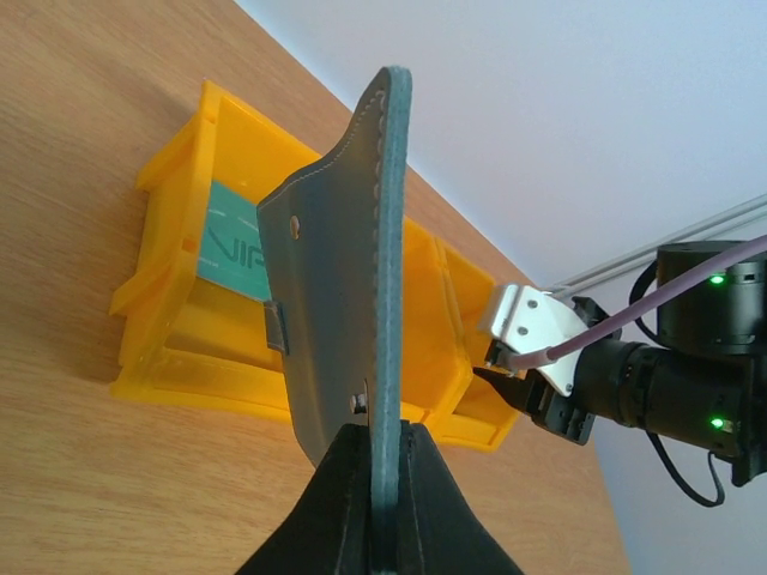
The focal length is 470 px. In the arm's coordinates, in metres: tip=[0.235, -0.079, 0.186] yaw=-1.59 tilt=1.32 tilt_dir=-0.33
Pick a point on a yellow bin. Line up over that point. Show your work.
Yellow bin: pixel (217, 344)
Going straight down, the gripper lands at: (27, 562)
Error right in the image ≈ 0.047 m
Error up in the image ≈ 0.125 m
Image right, in the arm's axes = (cos(yaw), sin(yaw)) = (cos(-1.59), sin(-1.59)) = (-0.019, -1.000)
Image up, in the arm's axes = (-sin(yaw), cos(yaw)) = (1.000, -0.019)
Move = error right · image right + error up · image up = 0.047 · (-0.019, -1.000) + 0.125 · (1.000, -0.019) = (0.124, -0.049) m
New position = tip + move = (0.235, -0.079) + (0.124, -0.049) = (0.359, -0.128) m
Length of the move = √(0.124² + (-0.049)²) = 0.133 m
Lined up already (within 0.02 m)? 0.133 ≥ 0.02, so no
